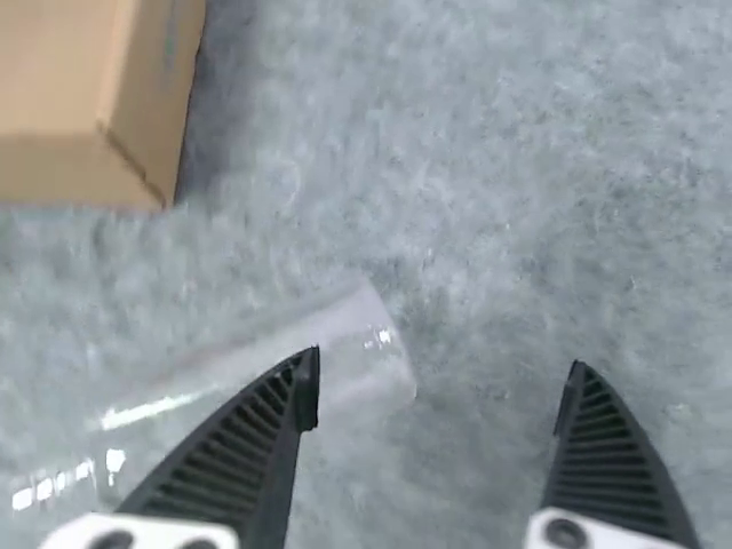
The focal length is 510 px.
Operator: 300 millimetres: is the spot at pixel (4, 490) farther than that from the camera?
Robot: No.
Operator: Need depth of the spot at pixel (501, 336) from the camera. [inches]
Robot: 7.7 inches.
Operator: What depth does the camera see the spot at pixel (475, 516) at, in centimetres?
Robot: 17.7 centimetres.
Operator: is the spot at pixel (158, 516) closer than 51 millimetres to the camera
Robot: No.
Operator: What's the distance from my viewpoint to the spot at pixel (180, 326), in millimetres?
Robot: 186 millimetres.
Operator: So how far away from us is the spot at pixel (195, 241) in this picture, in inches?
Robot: 7.7 inches.
